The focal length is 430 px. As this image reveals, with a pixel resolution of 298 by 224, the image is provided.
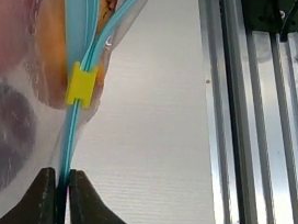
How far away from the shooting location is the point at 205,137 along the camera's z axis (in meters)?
0.452

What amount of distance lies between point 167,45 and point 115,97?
0.085 metres

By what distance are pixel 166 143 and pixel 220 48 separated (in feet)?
0.442

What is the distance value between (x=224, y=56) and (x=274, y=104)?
0.074 meters

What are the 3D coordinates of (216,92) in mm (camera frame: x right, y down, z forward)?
(70, -20, 478)

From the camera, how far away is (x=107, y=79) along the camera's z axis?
1.442 feet

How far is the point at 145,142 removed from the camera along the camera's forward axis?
1.412 feet

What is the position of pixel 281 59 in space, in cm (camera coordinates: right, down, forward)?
(14.5, -5.8, 51.5)

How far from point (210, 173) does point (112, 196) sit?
0.342ft

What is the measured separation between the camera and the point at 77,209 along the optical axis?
0.104 metres

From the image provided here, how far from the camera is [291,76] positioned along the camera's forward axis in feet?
1.682

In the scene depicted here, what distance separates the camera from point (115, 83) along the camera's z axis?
1.446 ft

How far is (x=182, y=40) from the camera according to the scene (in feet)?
1.577

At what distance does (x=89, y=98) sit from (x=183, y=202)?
29.8 cm

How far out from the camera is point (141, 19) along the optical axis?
0.474m

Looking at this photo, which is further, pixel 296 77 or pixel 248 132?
pixel 296 77

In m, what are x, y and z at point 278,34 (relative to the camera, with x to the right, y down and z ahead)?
(0.145, -0.088, 0.523)

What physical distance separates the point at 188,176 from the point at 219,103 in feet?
0.296

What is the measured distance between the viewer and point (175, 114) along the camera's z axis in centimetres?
45.1
